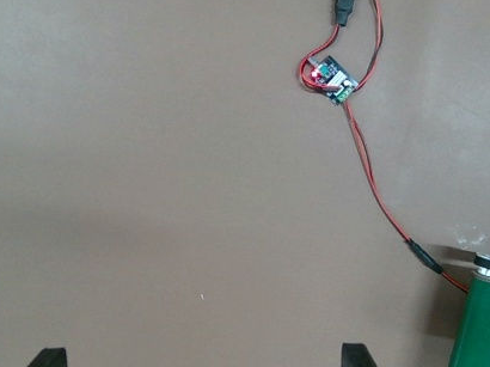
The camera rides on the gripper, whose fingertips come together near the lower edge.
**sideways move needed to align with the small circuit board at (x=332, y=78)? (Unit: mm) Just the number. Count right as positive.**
121

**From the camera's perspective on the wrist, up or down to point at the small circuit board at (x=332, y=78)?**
up

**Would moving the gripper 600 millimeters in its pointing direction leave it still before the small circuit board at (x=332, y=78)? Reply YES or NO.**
NO

